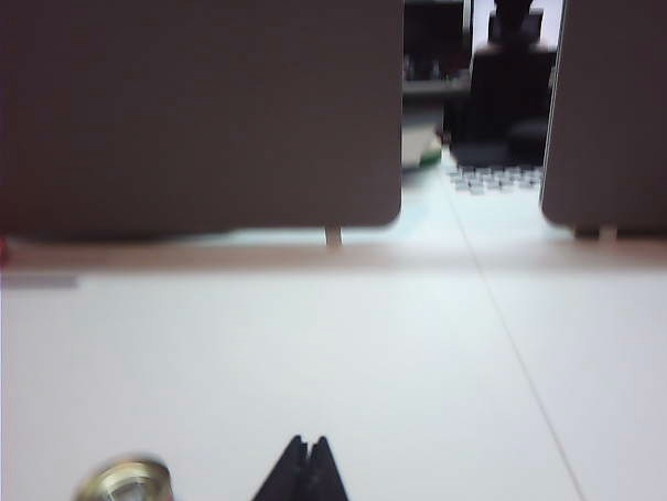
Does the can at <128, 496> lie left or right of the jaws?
Left.
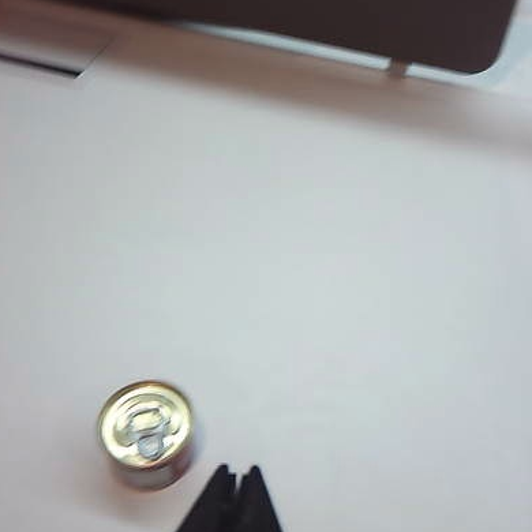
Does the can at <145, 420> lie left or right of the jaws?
Left.
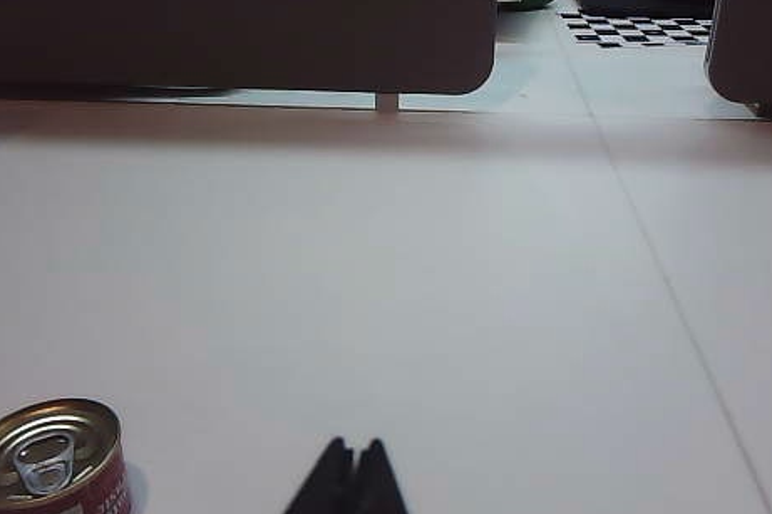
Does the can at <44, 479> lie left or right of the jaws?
Left.
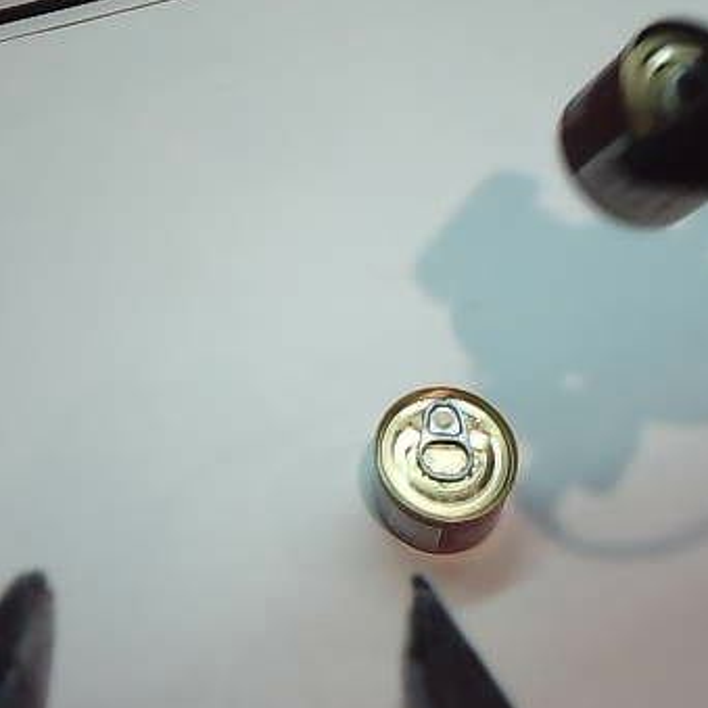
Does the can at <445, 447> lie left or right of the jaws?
Right.
